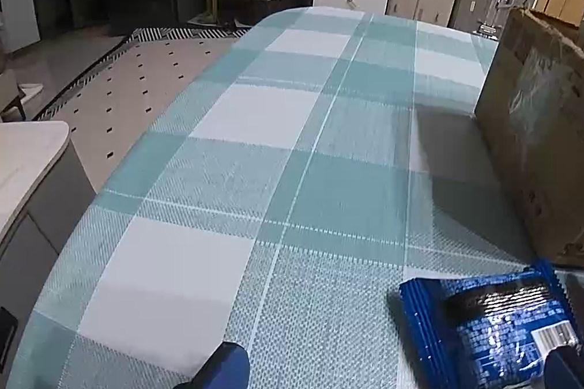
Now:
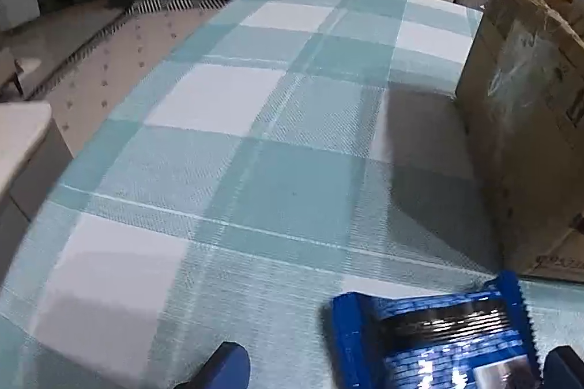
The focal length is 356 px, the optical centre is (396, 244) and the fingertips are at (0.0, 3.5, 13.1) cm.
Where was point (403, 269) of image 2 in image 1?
[453, 261]
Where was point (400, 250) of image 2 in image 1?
[447, 246]
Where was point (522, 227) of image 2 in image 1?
[548, 222]
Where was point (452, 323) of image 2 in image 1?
[509, 295]
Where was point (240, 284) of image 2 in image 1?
[309, 277]
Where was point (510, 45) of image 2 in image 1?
[529, 69]
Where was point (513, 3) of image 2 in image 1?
[529, 32]
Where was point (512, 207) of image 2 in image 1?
[540, 206]
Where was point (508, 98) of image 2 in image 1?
[530, 115]
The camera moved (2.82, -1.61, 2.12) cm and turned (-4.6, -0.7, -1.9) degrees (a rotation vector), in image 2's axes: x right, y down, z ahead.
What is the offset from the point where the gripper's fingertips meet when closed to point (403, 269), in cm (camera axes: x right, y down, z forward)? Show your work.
Match in image 1: (453, 261)
Lens distortion: small
With the camera's turn undone = (453, 261) rotated by (4.6, 0.7, 1.9) degrees = (457, 234)
Disparity in x = 457 - 403 = 54 px
Pixels from centre = 457 - 396 = 61 px
Depth = (focal length * move right - pixels from centre * move ahead) / disparity = (356 * 2.82 - 61 * 2.12) / 54 = (1003.92 - 129.32) / 54 = 874.6 / 54 = 16.2 cm
Right of the camera = (x - centre x) * depth / focal length = (403 - 396) * 16.2 / 356 = 0.3 cm
Down from the camera = (y - centre y) * depth / focal length = (269 - 244) * 16.2 / 356 = 1.1 cm
Offset = (right, down, depth) - fingertips = (0.3, 1.1, 16.2) - (0.0, 3.5, 13.1) = (0.3, -2.4, 3.1) cm
Would closing now pinch that exact spot? no
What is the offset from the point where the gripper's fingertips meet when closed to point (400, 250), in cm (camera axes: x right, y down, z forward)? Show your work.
Match in image 1: (447, 246)
Lens distortion: small
With the camera's turn undone = (447, 246) rotated by (4.6, 0.7, 1.9) degrees = (452, 219)
Disparity in x = 452 - 400 = 52 px
Pixels from centre = 452 - 396 = 56 px
Depth = (focal length * move right - pixels from centre * move ahead) / disparity = (356 * 2.82 - 56 * 2.12) / 52 = (1003.92 - 118.72) / 52 = 885.2 / 52 = 17.0 cm
Right of the camera = (x - centre x) * depth / focal length = (400 - 396) * 17.0 / 356 = 0.2 cm
Down from the camera = (y - centre y) * depth / focal length = (250 - 244) * 17.0 / 356 = 0.3 cm
Offset = (right, down, depth) - fingertips = (0.2, 0.3, 17.0) - (0.0, 3.5, 13.1) = (0.2, -3.2, 3.9) cm
Would closing now pinch that exact spot? no
